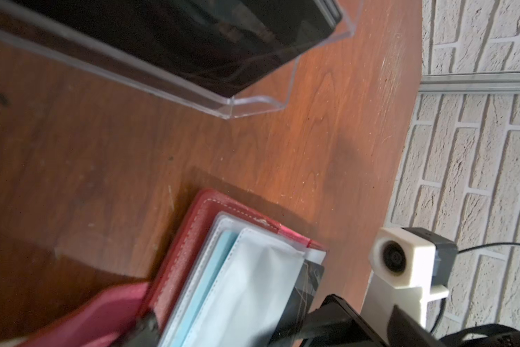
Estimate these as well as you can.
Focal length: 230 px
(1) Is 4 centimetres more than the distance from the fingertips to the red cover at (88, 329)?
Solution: no
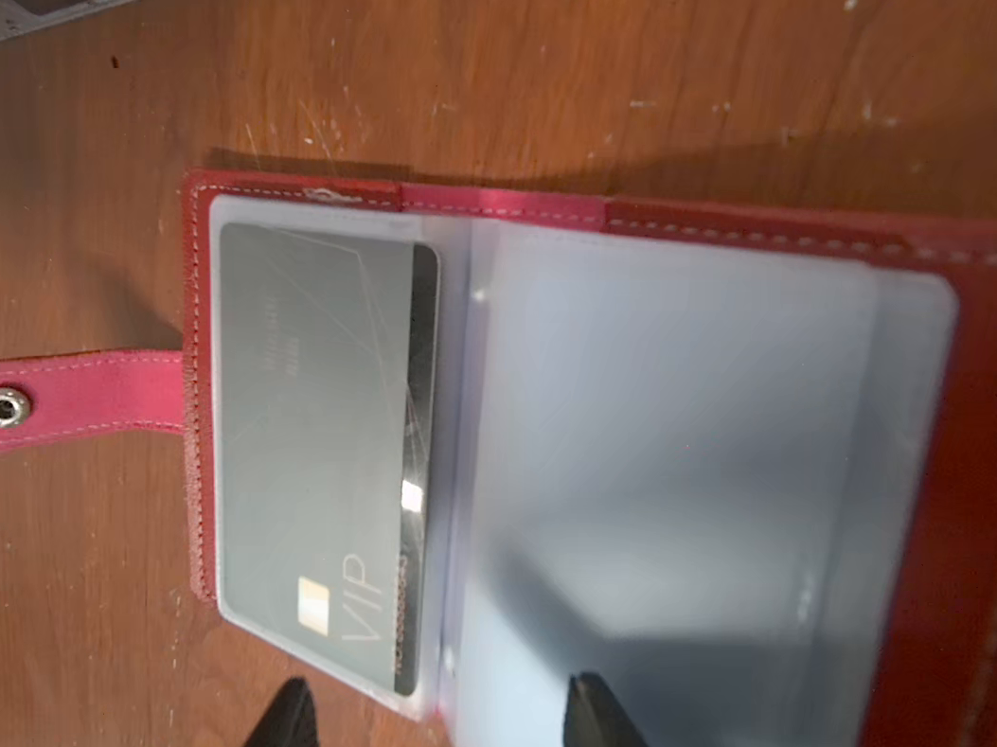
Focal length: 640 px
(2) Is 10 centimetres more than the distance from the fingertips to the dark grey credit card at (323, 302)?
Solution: yes
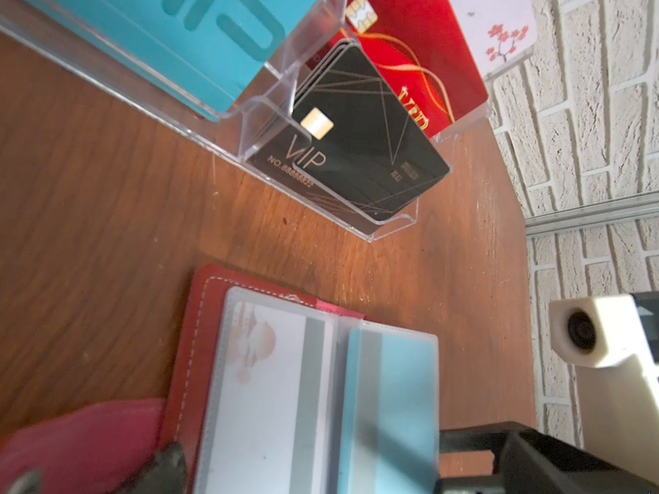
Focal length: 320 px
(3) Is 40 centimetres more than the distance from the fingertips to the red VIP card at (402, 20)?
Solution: yes
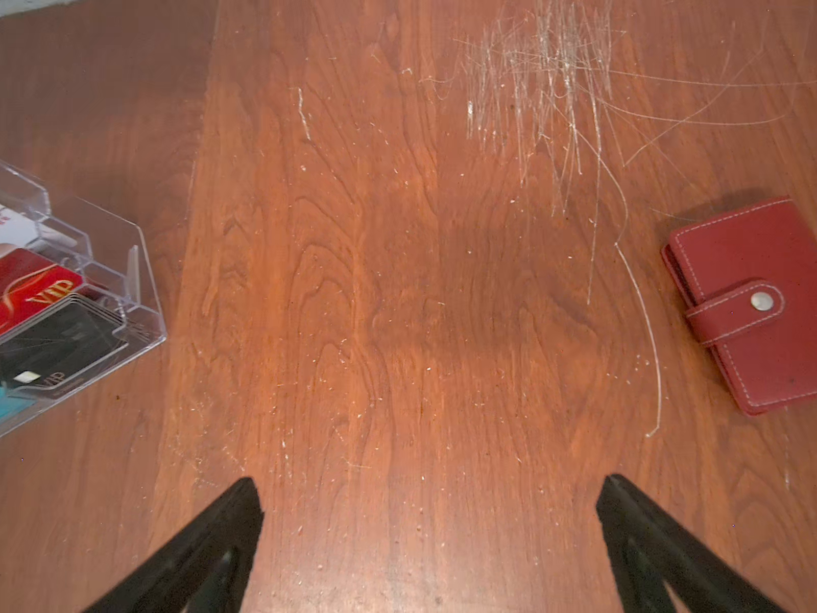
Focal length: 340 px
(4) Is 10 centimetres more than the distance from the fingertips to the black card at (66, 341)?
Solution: no
